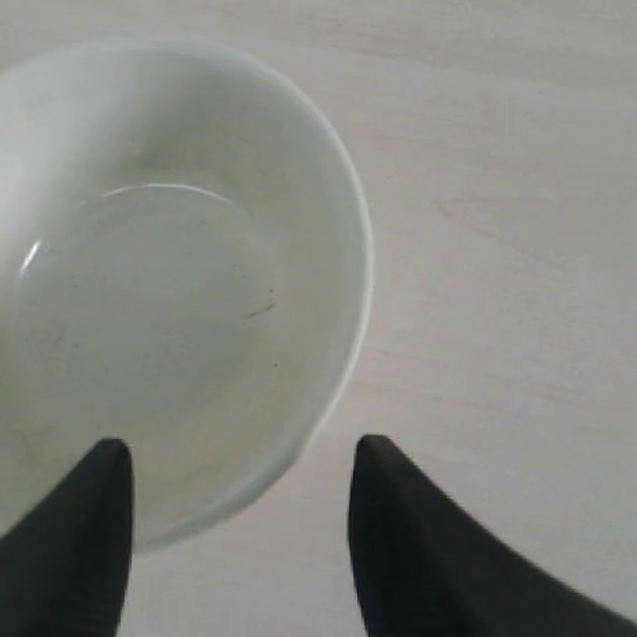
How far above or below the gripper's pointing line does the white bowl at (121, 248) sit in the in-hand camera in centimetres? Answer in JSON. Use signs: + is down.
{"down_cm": -1.3}

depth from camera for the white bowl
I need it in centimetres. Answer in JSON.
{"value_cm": 21.4}

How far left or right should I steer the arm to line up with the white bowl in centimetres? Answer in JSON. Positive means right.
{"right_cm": -3.7}

